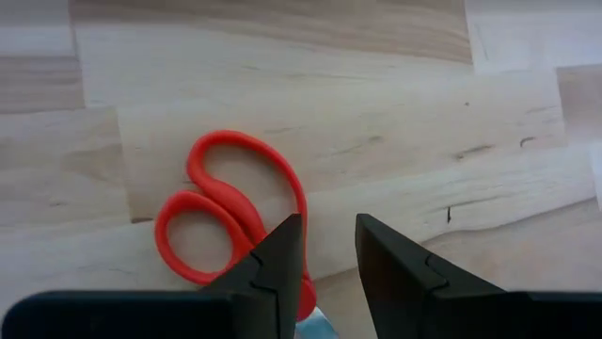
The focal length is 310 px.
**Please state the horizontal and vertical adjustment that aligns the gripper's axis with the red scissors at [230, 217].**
left by 0.037 m, up by 0.001 m

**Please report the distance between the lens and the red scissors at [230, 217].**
approx. 0.114 m

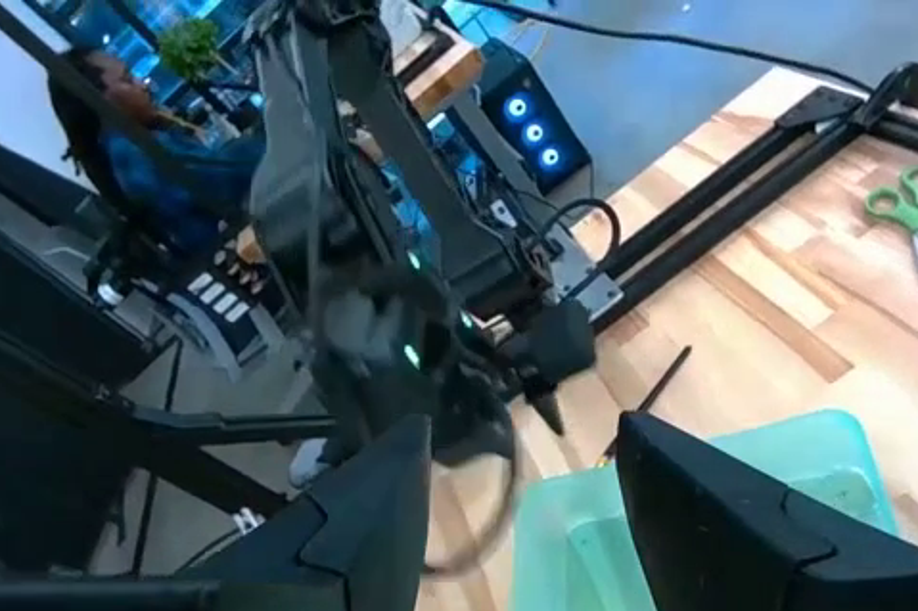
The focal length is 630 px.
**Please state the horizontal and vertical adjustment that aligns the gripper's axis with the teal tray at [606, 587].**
right by 0.090 m, down by 0.297 m

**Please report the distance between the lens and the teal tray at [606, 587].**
approx. 0.489 m

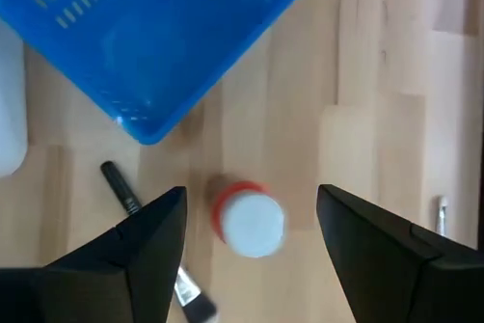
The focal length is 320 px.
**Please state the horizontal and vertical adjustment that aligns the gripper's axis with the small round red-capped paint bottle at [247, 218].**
left by 0.003 m, down by 0.018 m

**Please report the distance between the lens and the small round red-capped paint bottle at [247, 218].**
approx. 0.132 m

